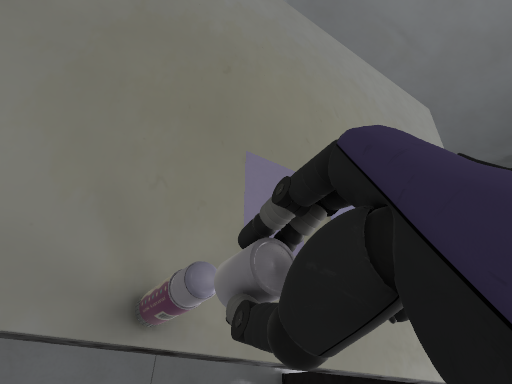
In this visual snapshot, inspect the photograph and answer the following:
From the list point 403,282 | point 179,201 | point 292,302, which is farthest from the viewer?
point 179,201

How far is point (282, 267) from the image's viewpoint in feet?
0.54

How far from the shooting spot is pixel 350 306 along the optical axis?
0.08 m

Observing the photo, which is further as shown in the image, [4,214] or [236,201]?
[236,201]

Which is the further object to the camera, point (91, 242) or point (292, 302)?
point (91, 242)

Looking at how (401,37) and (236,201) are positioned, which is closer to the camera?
(236,201)

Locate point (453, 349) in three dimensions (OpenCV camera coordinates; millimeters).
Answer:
(35, 28, 57)

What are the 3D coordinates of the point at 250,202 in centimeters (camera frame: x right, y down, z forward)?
(-0.7, 1.4, 42.8)

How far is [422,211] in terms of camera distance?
0.223 feet

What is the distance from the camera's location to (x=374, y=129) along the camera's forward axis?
0.376ft

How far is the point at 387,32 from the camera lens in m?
1.46

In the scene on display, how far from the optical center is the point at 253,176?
1.489ft

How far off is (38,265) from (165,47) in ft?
1.14

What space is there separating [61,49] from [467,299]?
0.45m

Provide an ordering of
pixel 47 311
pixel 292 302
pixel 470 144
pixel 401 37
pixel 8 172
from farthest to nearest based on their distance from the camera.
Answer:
pixel 470 144 > pixel 401 37 > pixel 8 172 > pixel 47 311 > pixel 292 302

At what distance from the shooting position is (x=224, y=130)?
464mm

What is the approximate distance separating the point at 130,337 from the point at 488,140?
2.41 m

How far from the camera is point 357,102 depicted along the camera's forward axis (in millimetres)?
769

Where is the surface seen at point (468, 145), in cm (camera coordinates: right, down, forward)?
(138.0, -30.2, 208.3)

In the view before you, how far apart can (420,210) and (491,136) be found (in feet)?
8.01

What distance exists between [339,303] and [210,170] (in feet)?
1.14

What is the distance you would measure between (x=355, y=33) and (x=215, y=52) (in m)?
1.18

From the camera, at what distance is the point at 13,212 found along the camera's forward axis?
0.27 meters
